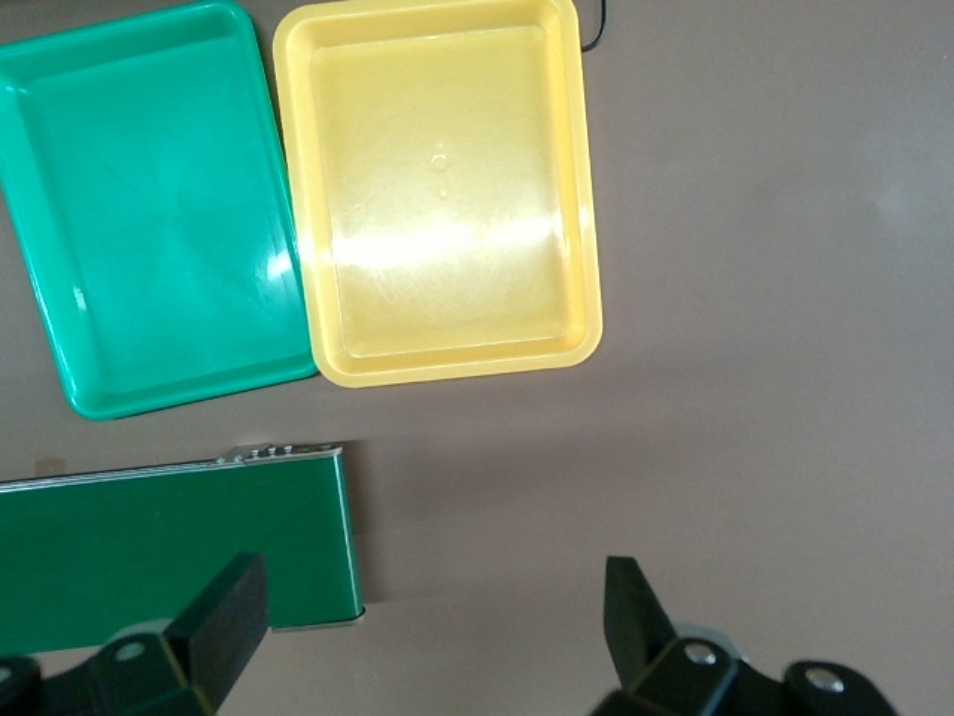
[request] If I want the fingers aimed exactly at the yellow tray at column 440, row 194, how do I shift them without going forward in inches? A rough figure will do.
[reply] Left by 1 in and up by 7 in.
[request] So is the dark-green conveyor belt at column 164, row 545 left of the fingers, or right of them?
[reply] Left.
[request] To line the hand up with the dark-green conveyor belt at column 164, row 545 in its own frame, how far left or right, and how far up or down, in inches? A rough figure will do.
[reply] Left by 10 in and down by 6 in.
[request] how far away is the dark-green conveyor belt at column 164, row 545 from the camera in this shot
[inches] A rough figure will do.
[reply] Approx. 20 in.
